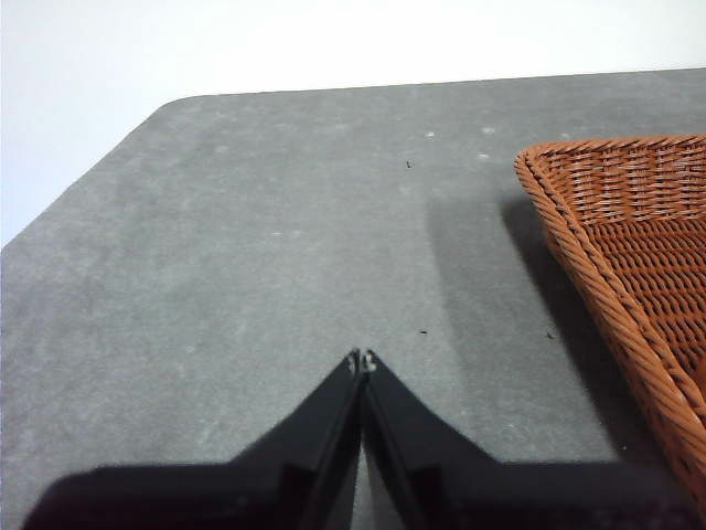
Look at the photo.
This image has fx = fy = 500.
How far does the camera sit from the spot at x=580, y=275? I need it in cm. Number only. 24.3
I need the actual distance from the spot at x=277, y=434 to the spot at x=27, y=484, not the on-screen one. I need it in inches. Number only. 8.5
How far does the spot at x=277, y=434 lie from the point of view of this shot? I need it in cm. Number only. 8.7
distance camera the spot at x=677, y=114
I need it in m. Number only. 0.568
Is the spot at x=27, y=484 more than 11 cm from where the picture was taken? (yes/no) yes
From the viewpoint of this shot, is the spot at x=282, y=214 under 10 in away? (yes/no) no
